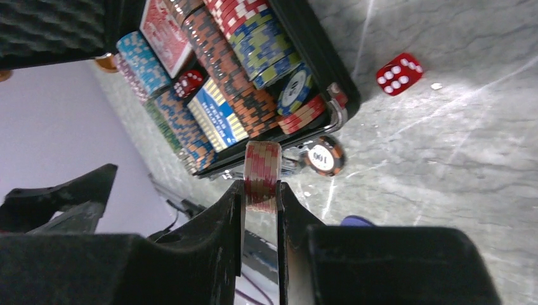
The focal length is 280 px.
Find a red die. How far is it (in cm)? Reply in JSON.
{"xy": [398, 75], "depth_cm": 14.7}
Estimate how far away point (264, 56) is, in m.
0.169
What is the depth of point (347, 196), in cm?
25.2
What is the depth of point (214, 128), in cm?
29.6
